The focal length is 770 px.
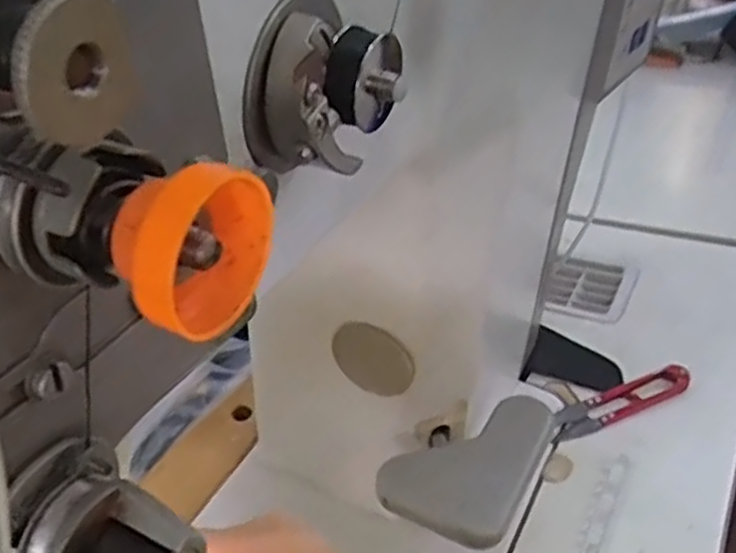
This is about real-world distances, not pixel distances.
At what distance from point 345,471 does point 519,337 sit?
17.0 cm

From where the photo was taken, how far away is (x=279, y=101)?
0.514 feet

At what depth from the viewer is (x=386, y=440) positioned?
1.429 ft

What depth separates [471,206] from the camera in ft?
1.144

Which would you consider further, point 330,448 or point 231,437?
point 231,437

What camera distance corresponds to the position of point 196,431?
1.729ft

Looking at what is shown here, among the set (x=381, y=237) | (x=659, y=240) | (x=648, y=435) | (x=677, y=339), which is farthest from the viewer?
(x=659, y=240)

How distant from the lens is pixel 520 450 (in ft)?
1.392

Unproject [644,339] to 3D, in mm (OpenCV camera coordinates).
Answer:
(218, 50, 607)

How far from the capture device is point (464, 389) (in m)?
0.413

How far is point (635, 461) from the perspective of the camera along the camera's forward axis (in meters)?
0.506

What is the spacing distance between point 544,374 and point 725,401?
12.5cm

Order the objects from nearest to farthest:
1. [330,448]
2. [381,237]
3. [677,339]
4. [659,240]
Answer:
[381,237] → [330,448] → [677,339] → [659,240]

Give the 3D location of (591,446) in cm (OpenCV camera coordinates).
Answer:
(14.9, 11.4, 51.7)

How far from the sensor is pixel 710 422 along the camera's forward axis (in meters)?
0.520

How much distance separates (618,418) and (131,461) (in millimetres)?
333

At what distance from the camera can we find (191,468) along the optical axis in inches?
20.06

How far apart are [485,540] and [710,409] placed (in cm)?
23.7

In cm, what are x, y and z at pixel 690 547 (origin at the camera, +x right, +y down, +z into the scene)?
(18.7, 15.7, 44.8)

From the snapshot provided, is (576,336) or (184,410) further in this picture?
(576,336)

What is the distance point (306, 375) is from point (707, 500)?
0.257 metres

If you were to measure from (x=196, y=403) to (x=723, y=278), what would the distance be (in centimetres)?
41.7

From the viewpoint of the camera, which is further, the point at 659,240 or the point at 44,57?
the point at 659,240
